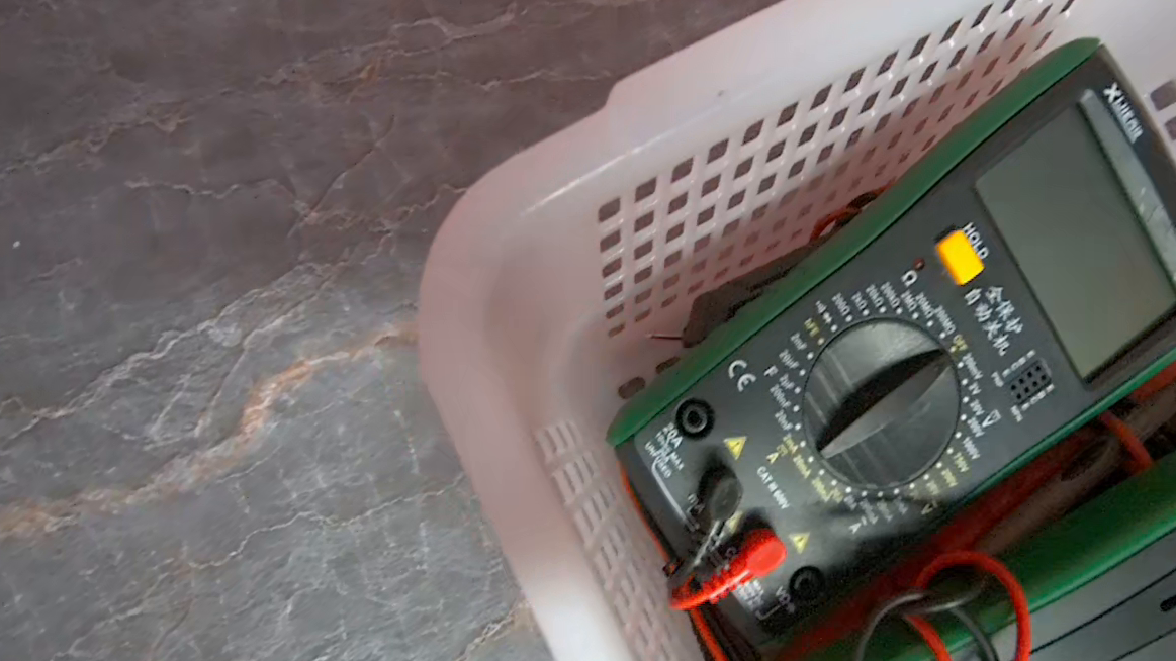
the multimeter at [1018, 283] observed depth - 18.4 centimetres
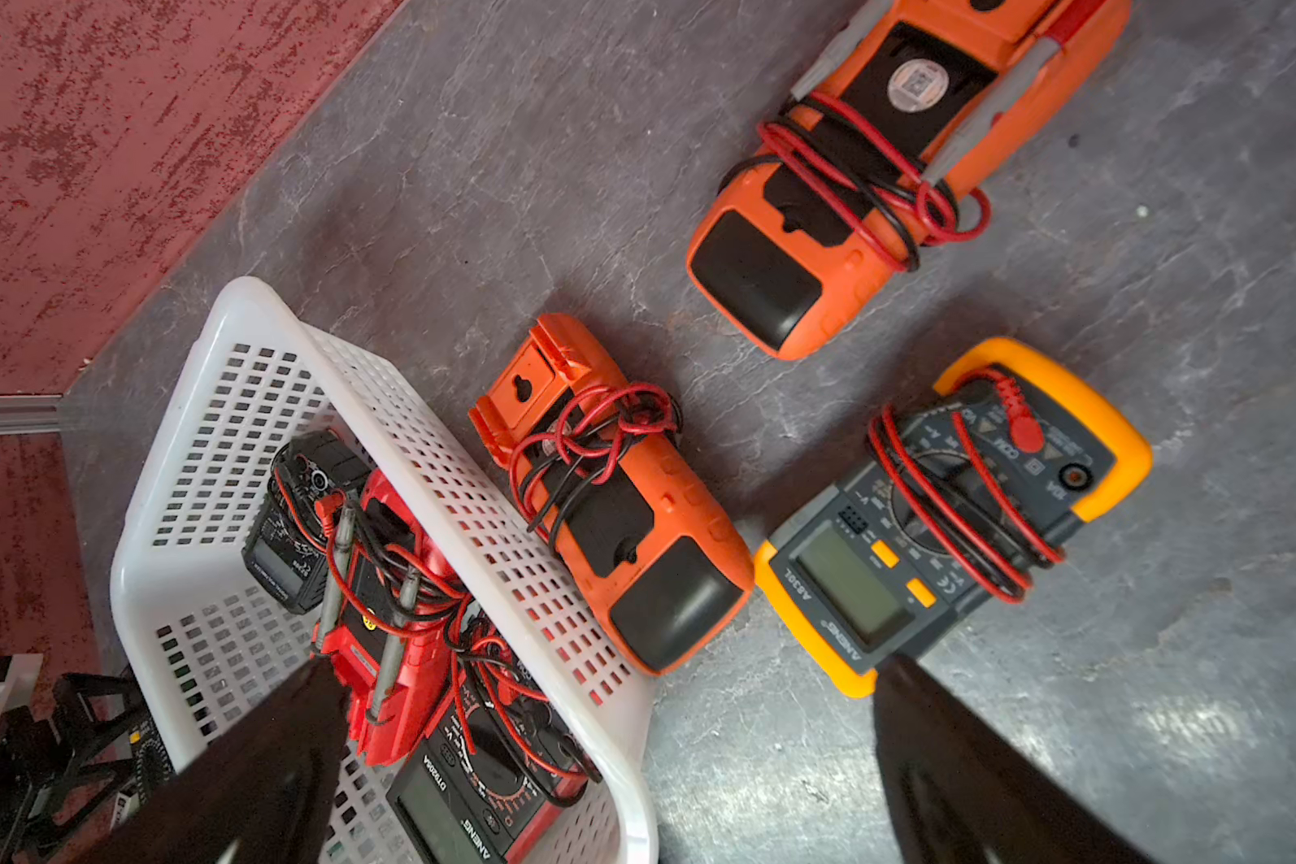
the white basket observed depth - 36.5 centimetres
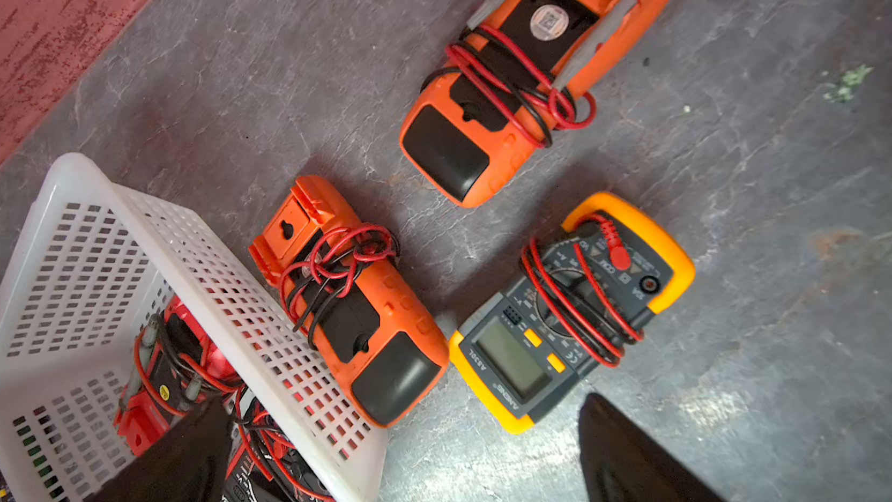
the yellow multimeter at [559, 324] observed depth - 20.6 centimetres
